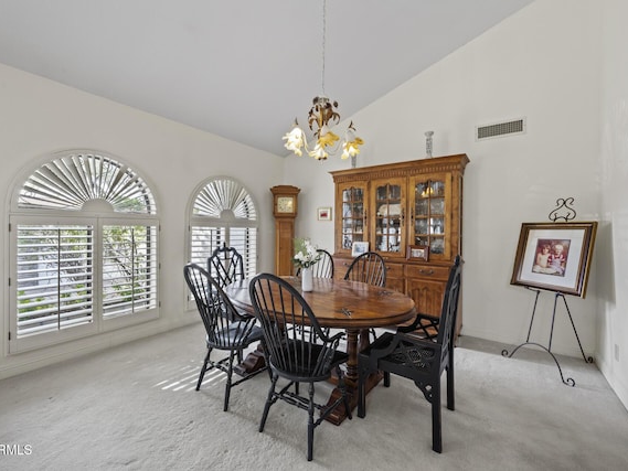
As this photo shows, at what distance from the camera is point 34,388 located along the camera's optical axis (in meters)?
2.40

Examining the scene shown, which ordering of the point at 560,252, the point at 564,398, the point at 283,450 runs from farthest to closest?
the point at 560,252 > the point at 564,398 > the point at 283,450

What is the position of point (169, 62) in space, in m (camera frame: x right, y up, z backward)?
(-1.40, 1.67, -2.91)

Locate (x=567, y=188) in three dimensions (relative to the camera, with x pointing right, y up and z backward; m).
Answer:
(2.67, 0.50, -3.28)

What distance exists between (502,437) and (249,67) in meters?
3.84

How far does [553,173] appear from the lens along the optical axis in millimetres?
3344

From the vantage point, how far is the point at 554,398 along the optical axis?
243 cm

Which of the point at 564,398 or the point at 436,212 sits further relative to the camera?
the point at 436,212

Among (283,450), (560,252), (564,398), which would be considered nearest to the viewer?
(283,450)

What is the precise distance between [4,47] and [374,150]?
3973 millimetres

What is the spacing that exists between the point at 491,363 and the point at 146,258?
389 centimetres

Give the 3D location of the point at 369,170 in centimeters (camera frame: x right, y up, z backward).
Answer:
(73, 87, -410)

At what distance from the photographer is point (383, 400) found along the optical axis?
234 centimetres

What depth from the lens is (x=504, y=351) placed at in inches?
129

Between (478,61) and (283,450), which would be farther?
(478,61)

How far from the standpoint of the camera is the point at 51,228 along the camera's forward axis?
277 cm

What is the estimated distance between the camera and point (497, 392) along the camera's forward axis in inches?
98.5

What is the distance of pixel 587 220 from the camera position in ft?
10.4

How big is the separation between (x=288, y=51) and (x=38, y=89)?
7.73ft

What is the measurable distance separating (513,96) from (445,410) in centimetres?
341

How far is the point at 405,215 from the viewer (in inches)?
152

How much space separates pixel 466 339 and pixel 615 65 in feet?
9.85
